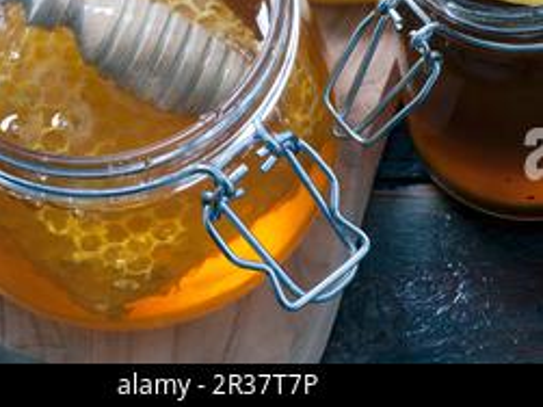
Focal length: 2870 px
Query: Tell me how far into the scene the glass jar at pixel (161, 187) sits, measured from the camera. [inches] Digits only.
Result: 27.9
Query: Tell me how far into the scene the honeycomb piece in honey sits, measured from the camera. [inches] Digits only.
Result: 28.5
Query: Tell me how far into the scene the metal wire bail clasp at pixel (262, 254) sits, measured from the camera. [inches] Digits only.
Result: 27.6
